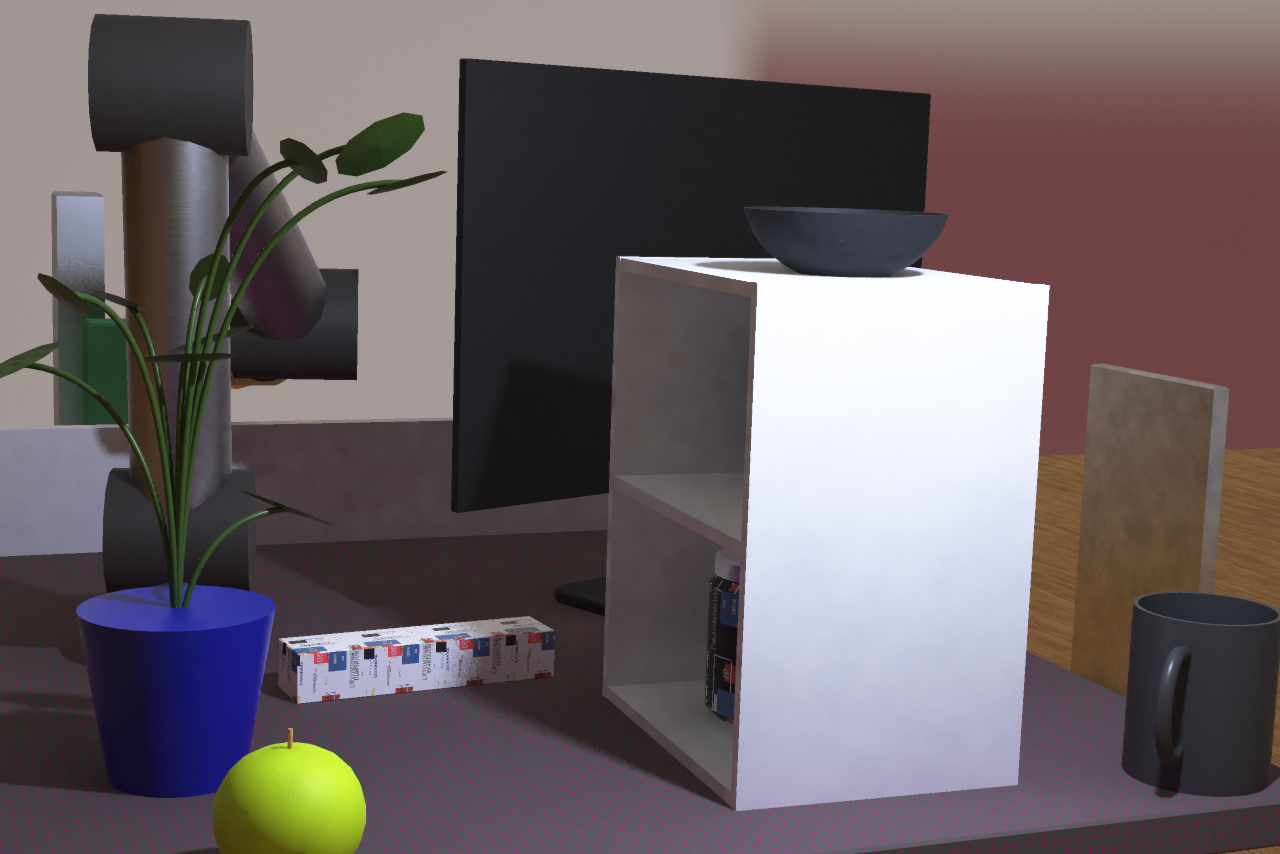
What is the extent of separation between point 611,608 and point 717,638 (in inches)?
4.02

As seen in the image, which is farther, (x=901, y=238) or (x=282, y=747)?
(x=901, y=238)

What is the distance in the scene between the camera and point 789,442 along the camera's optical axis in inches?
42.38

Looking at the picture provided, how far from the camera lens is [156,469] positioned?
4.345 feet

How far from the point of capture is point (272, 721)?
124.1 cm

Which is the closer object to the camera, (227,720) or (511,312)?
(227,720)

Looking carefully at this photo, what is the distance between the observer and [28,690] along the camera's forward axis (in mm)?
1293

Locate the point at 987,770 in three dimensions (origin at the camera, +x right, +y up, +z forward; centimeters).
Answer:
(21.3, -21.1, 115.4)

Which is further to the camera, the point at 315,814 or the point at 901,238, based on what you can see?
the point at 901,238

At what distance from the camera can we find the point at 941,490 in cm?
111.5

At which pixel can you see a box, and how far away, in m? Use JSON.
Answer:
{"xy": [414, 659], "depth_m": 1.316}

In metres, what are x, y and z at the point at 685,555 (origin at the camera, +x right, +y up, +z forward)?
(0.032, -0.091, 1.324)

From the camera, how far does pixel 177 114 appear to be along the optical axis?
1.241 meters

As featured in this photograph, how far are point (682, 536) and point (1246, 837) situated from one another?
420mm

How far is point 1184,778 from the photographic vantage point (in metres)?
1.156

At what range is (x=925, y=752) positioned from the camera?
1137 mm

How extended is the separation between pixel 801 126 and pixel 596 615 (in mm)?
458

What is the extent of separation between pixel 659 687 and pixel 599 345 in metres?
0.308
